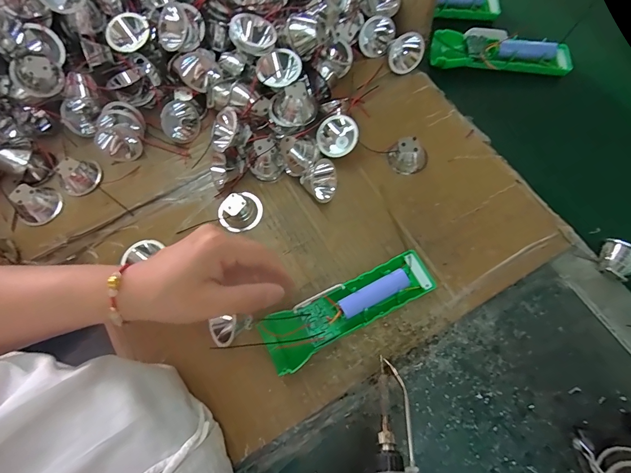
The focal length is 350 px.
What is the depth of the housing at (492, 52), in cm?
42.6
